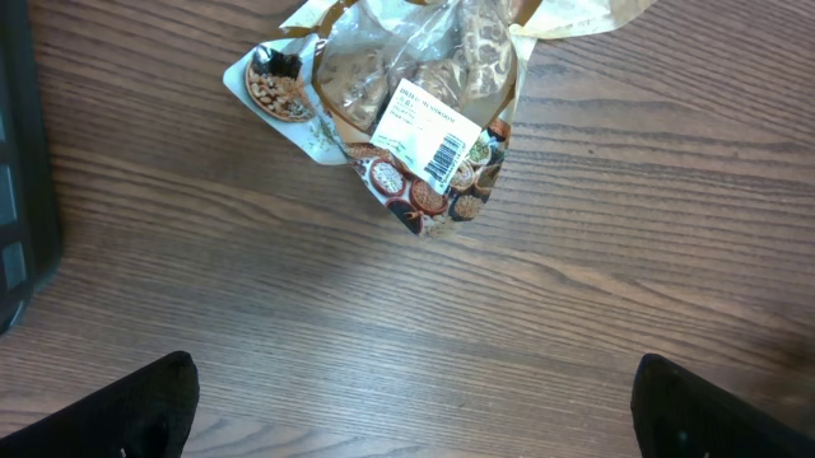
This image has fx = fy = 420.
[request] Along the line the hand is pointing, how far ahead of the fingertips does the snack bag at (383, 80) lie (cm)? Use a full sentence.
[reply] Counting only the direction the gripper points, the snack bag at (383, 80) is ahead of the jaw tips by 13.9 cm.
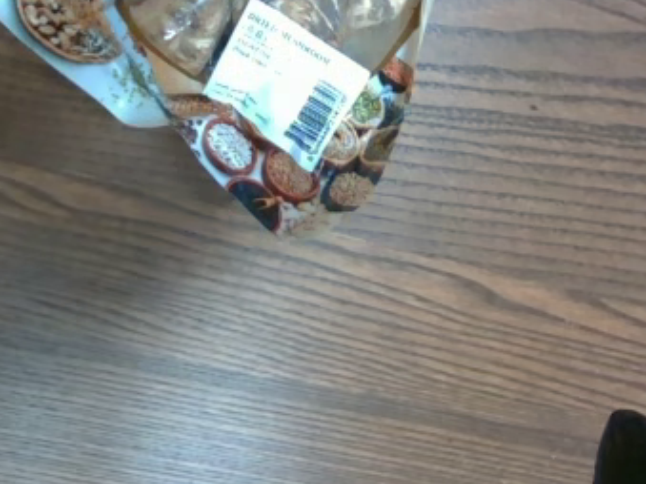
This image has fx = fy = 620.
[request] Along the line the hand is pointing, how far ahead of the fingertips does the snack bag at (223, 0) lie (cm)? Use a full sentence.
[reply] Counting only the direction the gripper points, the snack bag at (223, 0) is ahead of the jaw tips by 13.9 cm.
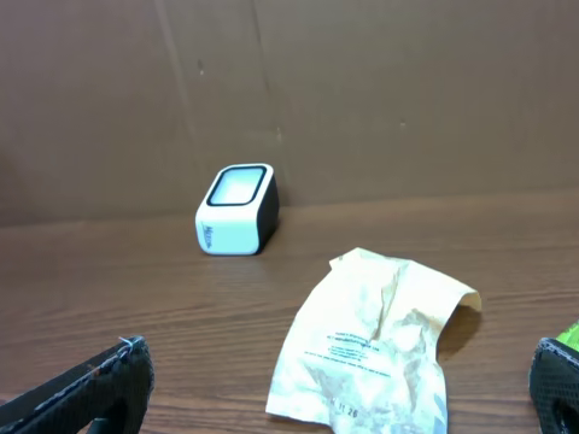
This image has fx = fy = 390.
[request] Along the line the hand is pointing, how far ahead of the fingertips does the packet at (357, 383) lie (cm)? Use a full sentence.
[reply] Counting only the direction the gripper points, the packet at (357, 383) is ahead of the jaw tips by 12.4 cm.
